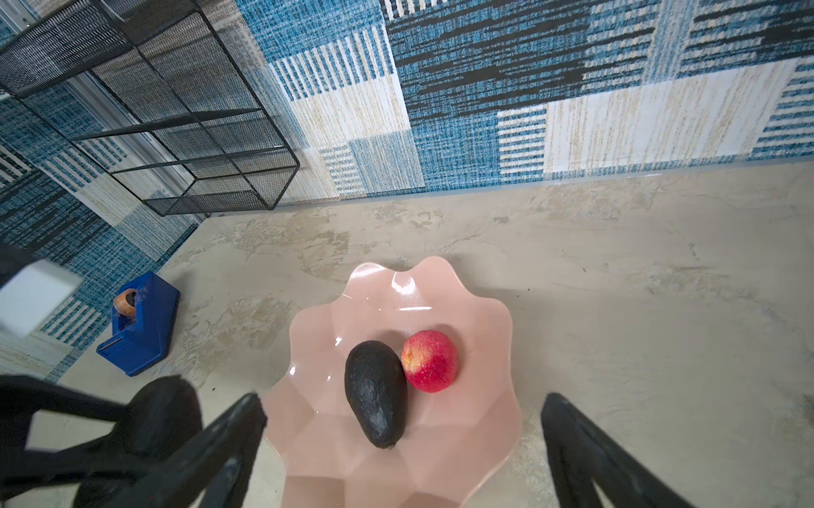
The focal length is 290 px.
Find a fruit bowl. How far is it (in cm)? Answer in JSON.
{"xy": [462, 432], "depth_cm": 26.0}
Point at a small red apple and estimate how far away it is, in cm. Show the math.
Position in the image: (427, 353)
Edge pixels: (404, 369), (457, 352)
Span in the image = sqrt((457 - 404)^2 + (369 - 352)^2) = 56 px
Actual span: about 5.6 cm
Distance = focal length * actual span / span in the image = 290 * 5.6 / 56 = 29.0 cm
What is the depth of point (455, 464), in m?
0.236
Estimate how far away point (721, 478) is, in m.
0.212
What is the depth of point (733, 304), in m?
0.280
